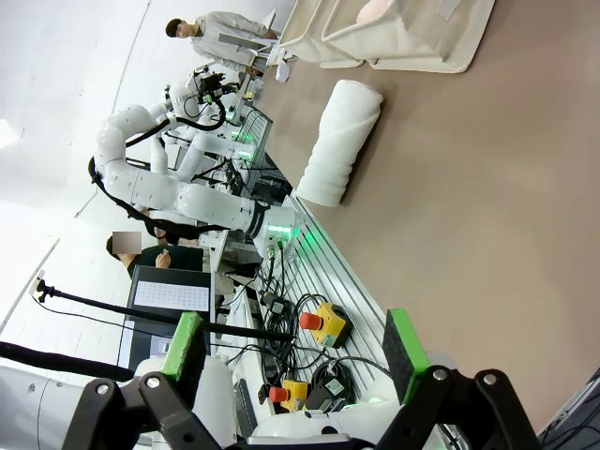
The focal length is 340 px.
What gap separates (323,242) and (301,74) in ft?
1.844

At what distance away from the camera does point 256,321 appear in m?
1.274

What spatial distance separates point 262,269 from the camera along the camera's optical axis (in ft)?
4.443

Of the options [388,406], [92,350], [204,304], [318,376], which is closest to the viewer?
[388,406]

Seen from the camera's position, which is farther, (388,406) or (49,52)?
(49,52)

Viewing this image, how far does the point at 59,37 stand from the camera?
3340mm

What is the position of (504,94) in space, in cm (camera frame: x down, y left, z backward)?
(-15.0, -22.4, -30.2)

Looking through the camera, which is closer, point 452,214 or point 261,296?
point 452,214

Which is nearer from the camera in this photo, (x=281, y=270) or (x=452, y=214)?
(x=452, y=214)

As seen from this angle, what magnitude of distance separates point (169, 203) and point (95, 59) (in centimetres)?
431.9

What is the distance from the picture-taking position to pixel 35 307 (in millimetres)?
2825

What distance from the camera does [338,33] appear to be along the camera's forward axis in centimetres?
45.6

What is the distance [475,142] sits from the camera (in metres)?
0.335

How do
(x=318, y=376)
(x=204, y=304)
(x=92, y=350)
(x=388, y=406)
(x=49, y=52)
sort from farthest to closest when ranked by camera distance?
1. (x=49, y=52)
2. (x=92, y=350)
3. (x=204, y=304)
4. (x=318, y=376)
5. (x=388, y=406)

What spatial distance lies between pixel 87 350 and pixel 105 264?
148.8 cm

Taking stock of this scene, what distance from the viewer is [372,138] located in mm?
546

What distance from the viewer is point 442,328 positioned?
32.4 centimetres

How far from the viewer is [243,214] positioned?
110.5 cm

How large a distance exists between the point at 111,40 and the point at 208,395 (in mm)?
4978

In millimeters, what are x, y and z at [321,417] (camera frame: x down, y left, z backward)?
(259, -28, -421)

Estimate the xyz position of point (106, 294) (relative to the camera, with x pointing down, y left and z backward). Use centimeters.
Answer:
(76.8, 234.9, -357.5)

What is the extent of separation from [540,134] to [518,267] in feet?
0.423
